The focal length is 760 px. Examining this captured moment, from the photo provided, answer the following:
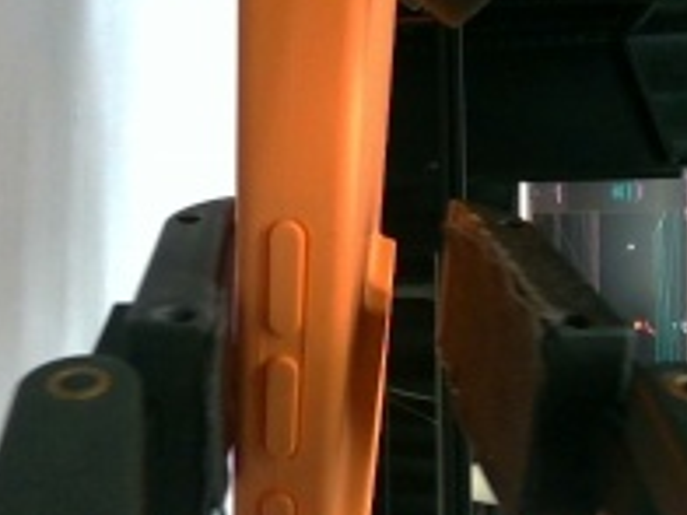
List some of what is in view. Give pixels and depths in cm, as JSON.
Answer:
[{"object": "case", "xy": [306, 134], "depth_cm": 7.5}]

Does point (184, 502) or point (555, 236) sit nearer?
point (184, 502)

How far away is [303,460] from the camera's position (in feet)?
0.279

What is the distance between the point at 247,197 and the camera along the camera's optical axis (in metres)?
0.078

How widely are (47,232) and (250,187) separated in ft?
0.393

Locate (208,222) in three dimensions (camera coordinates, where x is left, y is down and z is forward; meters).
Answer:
(0.018, -0.005, 0.098)

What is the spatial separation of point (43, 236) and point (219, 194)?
0.129m

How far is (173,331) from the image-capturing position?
7.3 cm

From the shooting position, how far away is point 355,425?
3.48 inches

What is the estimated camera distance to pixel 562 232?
1372 millimetres

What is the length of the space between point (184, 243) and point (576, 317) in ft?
0.147

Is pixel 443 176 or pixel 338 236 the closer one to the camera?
pixel 338 236

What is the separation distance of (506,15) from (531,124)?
242mm

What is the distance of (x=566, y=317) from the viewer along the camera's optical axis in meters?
0.077

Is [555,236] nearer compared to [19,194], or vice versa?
[19,194]

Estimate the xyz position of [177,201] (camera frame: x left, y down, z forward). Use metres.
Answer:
(0.058, -0.020, 0.261)

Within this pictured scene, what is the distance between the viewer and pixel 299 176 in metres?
0.076

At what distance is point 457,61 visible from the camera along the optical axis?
3.640 ft
